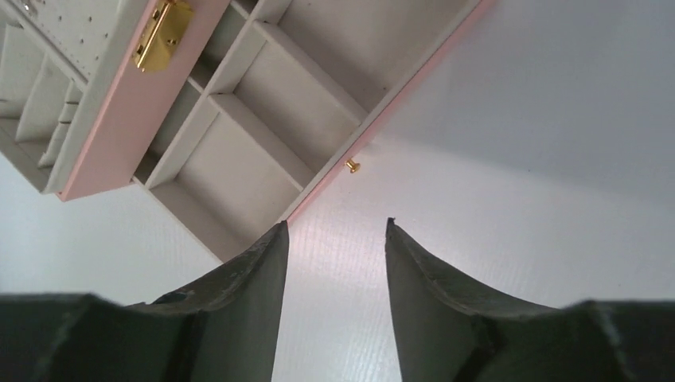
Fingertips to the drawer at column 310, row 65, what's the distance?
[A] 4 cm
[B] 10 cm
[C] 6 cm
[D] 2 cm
B
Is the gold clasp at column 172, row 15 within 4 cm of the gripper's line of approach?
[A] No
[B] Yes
A
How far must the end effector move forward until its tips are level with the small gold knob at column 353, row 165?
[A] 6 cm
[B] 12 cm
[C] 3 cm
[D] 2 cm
A
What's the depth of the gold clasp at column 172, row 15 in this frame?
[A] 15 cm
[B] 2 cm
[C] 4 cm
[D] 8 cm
A
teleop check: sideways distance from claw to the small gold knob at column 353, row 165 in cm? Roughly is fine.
Right by 1 cm.
